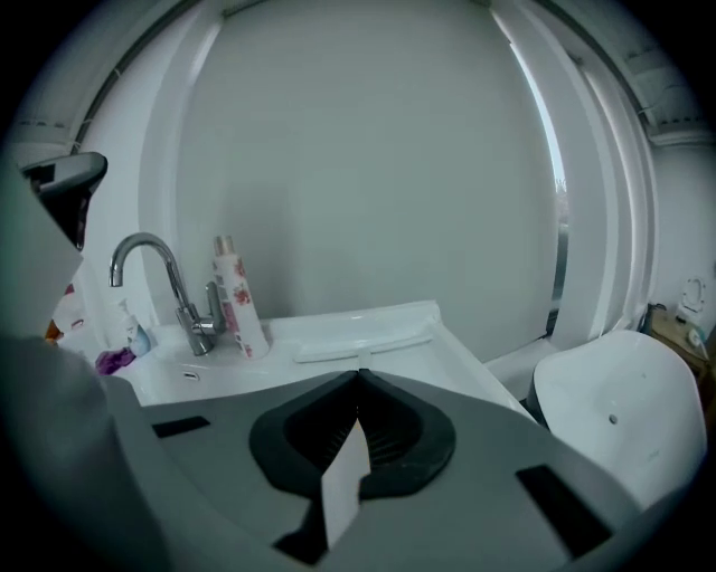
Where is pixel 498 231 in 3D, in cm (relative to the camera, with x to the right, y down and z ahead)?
(43.5, -16.8, 42.7)

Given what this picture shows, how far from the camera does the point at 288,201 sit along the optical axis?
0.40 m

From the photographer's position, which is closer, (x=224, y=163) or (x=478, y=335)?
(x=224, y=163)

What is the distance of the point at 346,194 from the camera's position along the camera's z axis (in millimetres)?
402

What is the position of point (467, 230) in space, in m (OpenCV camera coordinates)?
(0.311, -0.158, 0.427)

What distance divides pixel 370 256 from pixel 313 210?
19.1 centimetres

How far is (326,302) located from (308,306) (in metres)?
0.05

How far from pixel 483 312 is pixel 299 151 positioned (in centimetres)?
74.2

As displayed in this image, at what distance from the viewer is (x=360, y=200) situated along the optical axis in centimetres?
40.5

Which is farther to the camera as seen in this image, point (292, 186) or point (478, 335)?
point (478, 335)

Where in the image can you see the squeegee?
[346, 483]

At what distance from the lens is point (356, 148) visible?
371 mm

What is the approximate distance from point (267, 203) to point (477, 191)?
0.59 metres

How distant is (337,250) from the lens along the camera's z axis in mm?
428

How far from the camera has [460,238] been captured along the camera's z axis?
1.415 feet

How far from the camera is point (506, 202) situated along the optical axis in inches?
15.85

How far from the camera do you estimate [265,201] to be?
1.289 feet
